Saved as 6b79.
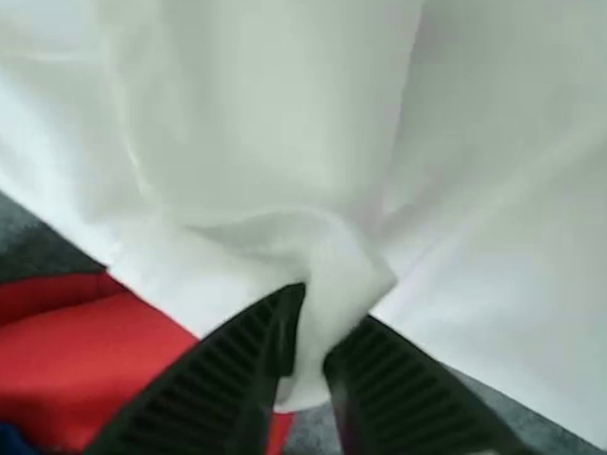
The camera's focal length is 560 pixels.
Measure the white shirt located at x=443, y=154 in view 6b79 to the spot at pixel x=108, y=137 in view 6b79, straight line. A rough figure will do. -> Roughly 9 centimeters.
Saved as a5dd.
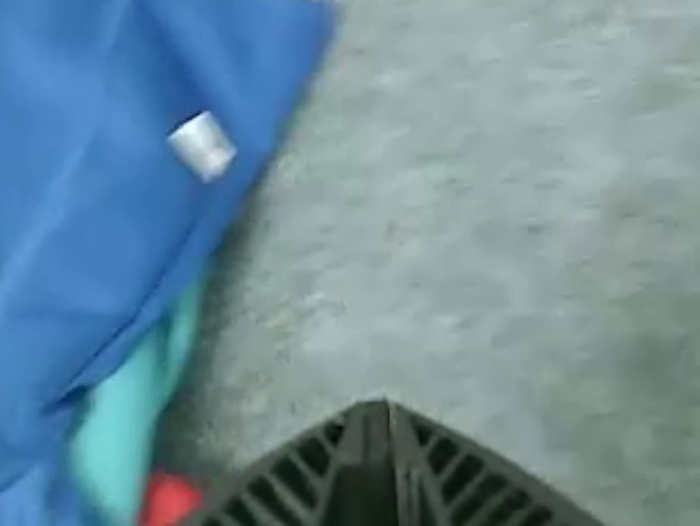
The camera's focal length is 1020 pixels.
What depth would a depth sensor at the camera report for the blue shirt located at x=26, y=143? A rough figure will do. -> Roughly 31 centimeters.
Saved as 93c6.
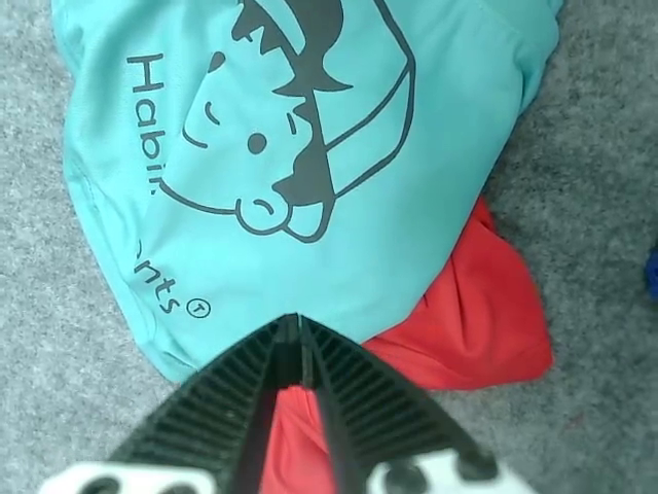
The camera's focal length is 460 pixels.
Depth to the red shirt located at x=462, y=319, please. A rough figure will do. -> Roughly 21 centimeters.
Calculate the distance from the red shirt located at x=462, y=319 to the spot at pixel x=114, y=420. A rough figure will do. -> Roughly 20 centimeters.
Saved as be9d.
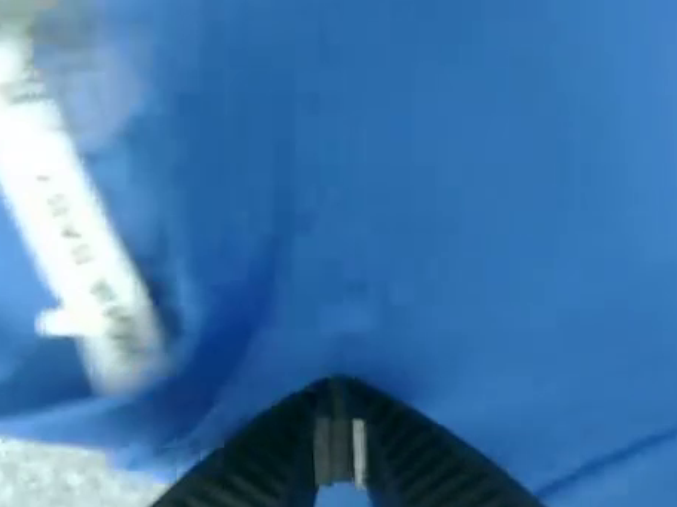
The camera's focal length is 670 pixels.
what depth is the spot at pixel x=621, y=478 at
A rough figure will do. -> Roughly 14 centimeters.
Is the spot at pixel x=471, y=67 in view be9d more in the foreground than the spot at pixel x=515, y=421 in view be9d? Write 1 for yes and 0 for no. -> 1
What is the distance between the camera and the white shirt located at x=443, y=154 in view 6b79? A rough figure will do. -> Roughly 15 centimeters.
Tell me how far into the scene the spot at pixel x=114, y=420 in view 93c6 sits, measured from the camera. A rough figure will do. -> Roughly 27 centimeters.
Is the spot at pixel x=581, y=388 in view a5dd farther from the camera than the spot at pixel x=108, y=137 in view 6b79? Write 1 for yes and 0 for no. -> 1
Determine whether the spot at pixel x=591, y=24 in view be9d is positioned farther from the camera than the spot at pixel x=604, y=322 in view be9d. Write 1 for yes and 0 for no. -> 0
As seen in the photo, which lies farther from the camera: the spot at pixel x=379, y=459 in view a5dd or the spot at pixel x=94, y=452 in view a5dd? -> The spot at pixel x=94, y=452 in view a5dd.
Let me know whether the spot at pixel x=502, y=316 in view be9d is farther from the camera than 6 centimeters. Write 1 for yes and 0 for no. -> 1
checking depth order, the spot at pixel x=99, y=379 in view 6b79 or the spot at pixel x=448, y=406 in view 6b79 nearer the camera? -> The spot at pixel x=448, y=406 in view 6b79.
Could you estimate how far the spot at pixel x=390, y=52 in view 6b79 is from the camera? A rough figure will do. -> Roughly 14 centimeters.
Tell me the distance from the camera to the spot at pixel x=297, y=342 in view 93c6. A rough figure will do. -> Roughly 12 centimeters.
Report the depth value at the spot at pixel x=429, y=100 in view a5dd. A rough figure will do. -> Roughly 33 centimeters.
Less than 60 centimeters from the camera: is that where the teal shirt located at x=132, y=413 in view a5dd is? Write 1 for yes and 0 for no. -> 1
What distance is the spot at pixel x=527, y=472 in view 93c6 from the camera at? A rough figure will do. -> Roughly 26 centimeters.
